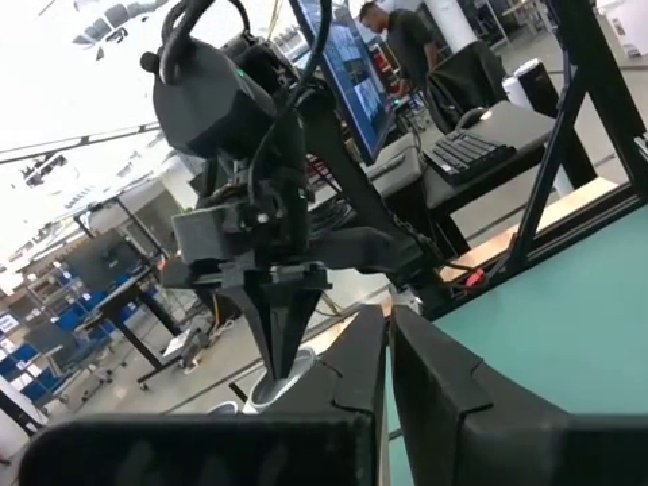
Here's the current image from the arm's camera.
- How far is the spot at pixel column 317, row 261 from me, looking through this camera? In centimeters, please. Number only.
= 31.5
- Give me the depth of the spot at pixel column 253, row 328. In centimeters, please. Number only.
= 33.3
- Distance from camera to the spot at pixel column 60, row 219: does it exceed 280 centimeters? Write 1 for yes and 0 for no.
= 1
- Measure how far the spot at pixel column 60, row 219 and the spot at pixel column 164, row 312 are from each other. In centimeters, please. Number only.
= 182.4
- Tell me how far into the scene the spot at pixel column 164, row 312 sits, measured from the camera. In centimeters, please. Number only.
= 453.4
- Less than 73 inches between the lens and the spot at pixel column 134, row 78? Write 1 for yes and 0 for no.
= 0
